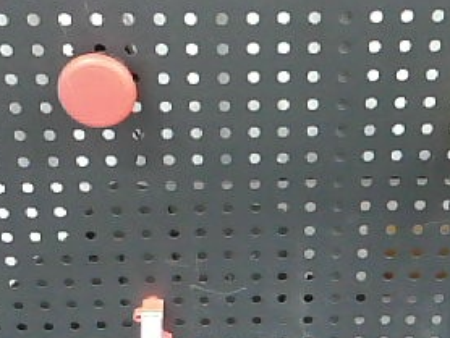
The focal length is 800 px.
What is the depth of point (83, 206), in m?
0.450
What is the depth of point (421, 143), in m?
0.439
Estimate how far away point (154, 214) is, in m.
0.456
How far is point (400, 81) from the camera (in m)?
0.423
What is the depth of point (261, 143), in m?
0.438
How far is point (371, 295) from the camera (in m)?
0.481
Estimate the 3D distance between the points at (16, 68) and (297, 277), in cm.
19.8
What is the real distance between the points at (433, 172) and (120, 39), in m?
0.185
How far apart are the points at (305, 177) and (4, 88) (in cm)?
16.8
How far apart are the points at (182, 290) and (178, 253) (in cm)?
2.6
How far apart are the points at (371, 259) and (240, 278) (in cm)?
7.9
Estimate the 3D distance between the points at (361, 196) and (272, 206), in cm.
5.1
